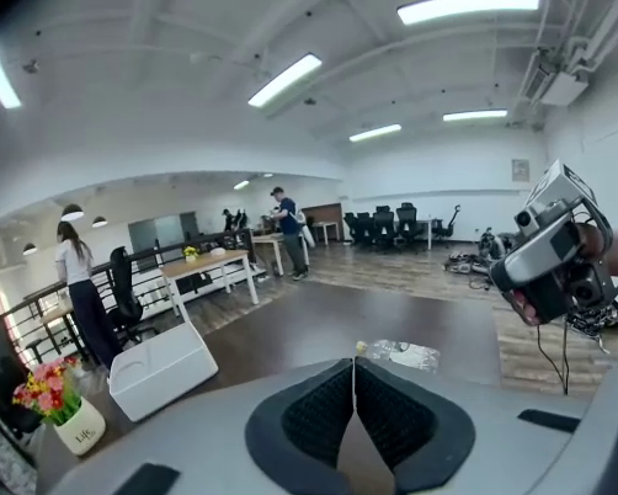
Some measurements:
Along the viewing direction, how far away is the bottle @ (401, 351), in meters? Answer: About 0.299m
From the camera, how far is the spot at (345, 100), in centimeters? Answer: About 332.5cm
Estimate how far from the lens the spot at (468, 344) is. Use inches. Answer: About 11.7in
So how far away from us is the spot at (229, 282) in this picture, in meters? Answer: About 3.328m
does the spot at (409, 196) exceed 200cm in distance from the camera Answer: Yes
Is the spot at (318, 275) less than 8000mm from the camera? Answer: Yes
